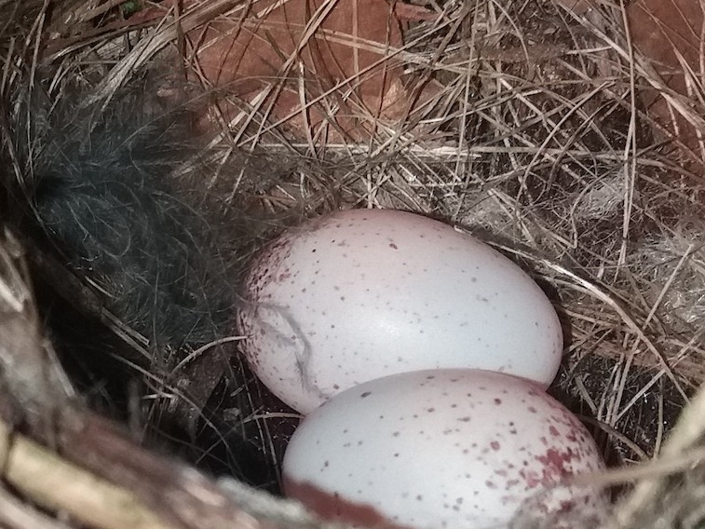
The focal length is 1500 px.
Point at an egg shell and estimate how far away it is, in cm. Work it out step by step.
Position in the image: (387, 305)
Endpoints: (240, 305), (553, 307)
Span in the image = sqrt((553 - 240)^2 + (307 - 305)^2) = 313 px
Actual span: about 1.8 cm
Depth = focal length * actual span / span in the image = 1500 * 1.8 / 313 = 8.6 cm
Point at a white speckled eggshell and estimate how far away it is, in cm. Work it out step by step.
Position in the image: (443, 454)
Endpoints: (287, 454), (600, 457)
Span in the image = sqrt((600 - 287)^2 + (457 - 454)^2) = 313 px
Actual span: about 1.7 cm
Depth = focal length * actual span / span in the image = 1500 * 1.7 / 313 = 8.1 cm
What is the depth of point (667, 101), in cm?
10.0
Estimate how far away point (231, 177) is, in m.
0.10
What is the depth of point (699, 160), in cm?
9.9
